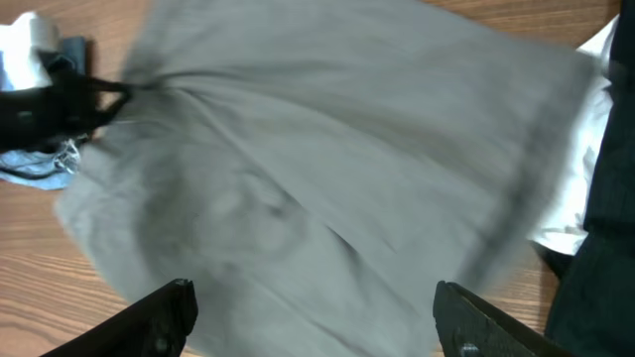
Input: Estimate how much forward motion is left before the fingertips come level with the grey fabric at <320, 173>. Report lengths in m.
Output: Looks like 0.254 metres.
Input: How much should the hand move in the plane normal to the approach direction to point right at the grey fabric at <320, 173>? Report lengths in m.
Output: Shift 0.005 metres right and 0.072 metres down.
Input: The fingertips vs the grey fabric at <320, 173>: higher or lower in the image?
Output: The fingertips are lower in the image.
